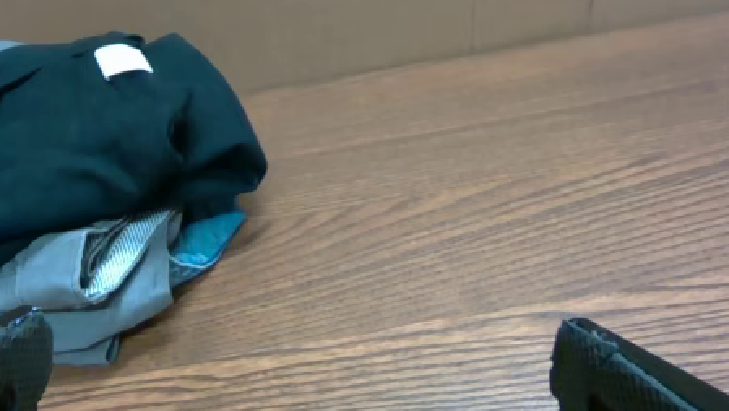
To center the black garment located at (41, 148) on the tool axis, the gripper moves 14.9 centimetres left and 5.7 centimetres down.
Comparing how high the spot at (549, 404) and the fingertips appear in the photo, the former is lower.
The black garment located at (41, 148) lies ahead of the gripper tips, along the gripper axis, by 19.5 centimetres.
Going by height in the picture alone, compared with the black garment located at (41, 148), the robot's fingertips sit lower.
